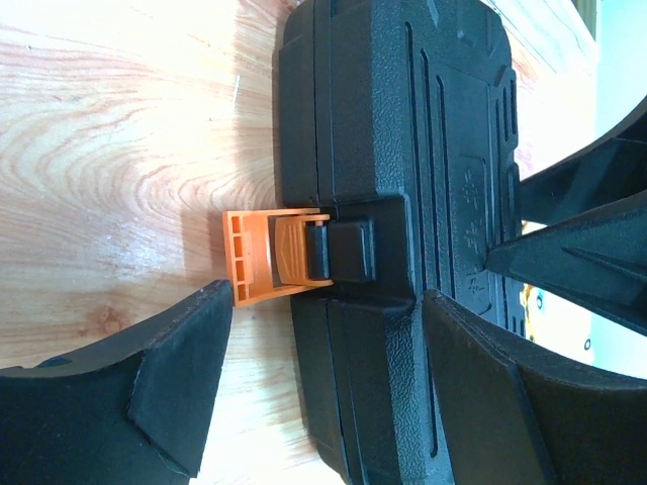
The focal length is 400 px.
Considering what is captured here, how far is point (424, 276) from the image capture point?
160 millimetres

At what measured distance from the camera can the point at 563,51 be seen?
446mm

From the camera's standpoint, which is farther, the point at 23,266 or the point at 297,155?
the point at 297,155

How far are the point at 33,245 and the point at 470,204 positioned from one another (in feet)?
0.57

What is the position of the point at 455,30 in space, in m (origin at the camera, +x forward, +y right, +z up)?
(0.183, 0.059, 0.101)

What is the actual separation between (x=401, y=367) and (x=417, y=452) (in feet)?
0.12

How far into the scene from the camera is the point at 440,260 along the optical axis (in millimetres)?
169

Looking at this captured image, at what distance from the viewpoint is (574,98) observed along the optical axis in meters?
0.60

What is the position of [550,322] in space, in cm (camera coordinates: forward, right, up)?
(47.5, 26.8, -9.3)

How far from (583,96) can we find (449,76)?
61.5 centimetres

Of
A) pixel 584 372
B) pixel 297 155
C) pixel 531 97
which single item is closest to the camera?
pixel 584 372

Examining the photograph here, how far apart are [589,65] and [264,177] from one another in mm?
498

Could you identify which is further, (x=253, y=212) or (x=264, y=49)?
(x=264, y=49)

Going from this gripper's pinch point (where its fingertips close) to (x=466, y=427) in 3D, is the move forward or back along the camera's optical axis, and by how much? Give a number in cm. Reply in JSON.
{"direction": "back", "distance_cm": 4.8}

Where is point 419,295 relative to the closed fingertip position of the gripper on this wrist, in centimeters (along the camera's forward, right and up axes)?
(0.4, 3.5, -0.1)

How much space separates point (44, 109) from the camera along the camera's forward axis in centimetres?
12.3

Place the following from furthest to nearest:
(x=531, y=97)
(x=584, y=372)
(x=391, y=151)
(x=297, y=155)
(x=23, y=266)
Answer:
(x=531, y=97) → (x=297, y=155) → (x=391, y=151) → (x=23, y=266) → (x=584, y=372)

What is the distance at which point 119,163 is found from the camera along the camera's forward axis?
0.14 metres

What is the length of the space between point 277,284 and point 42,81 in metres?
0.11

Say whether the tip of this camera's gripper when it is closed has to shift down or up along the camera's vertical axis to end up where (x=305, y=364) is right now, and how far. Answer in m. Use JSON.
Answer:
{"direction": "down", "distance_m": 0.038}

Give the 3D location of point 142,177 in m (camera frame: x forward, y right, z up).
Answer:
(0.145, -0.069, 0.025)

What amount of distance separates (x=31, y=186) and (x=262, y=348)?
0.11 meters

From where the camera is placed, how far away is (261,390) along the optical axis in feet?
0.60

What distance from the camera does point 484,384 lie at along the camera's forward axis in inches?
3.51

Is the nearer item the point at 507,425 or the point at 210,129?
the point at 507,425

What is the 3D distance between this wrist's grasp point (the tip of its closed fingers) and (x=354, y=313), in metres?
0.02

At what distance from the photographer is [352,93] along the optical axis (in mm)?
151
